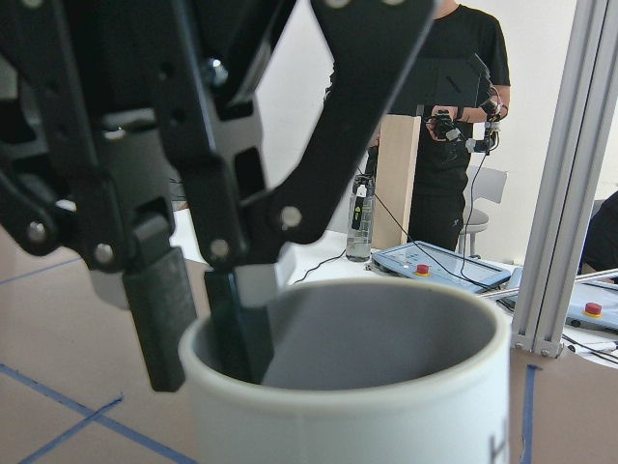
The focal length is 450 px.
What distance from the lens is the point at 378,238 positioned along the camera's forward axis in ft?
4.311

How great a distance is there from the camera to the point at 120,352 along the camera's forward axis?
0.567 m

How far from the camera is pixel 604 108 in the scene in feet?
1.689

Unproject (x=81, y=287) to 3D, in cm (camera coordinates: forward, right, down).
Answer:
(74.8, -38.3, 9.6)

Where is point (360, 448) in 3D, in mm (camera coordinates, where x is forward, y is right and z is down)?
(92, 11, 45)

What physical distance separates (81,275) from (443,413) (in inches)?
32.42

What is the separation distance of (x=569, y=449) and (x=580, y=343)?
1.538 ft

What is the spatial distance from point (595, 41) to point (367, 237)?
735 mm

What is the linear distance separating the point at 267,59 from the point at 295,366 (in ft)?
0.320

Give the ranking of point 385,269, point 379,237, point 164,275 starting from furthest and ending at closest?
point 379,237, point 385,269, point 164,275

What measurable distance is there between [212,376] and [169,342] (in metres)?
0.040

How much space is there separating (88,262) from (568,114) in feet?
1.851

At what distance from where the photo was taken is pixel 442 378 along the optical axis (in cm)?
9.5

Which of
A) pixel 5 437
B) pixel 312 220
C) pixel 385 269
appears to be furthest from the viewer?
pixel 385 269

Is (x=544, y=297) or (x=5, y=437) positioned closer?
(x=5, y=437)

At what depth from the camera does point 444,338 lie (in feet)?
0.470

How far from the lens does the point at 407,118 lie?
4.025ft

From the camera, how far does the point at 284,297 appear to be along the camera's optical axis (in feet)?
0.491

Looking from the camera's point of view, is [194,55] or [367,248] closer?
[194,55]

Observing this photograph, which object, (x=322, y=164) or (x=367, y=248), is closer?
(x=322, y=164)

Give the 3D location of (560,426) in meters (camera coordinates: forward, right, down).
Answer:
(0.470, 0.266, 0.208)

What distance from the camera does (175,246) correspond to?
142 mm

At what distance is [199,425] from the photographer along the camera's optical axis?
10.9 centimetres
